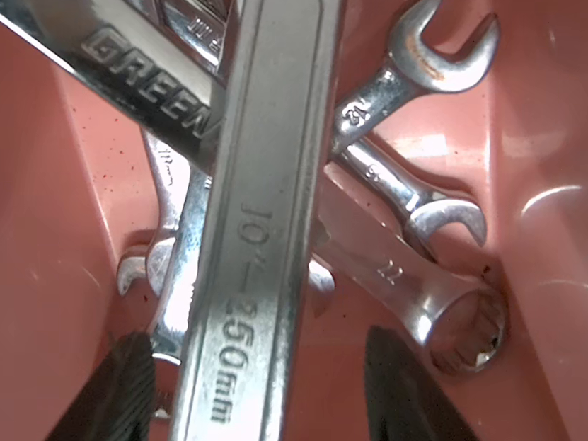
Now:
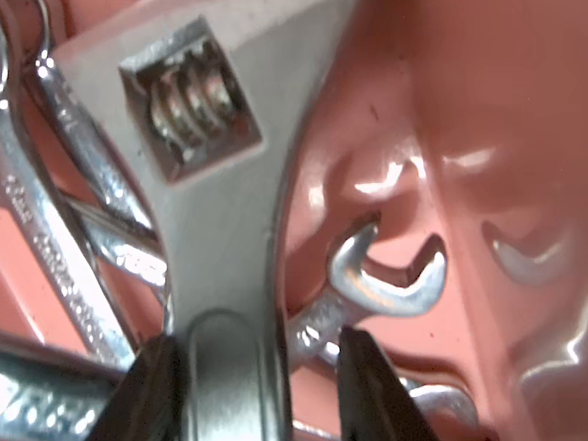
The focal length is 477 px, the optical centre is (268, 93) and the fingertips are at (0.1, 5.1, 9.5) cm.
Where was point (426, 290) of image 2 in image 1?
[475, 67]
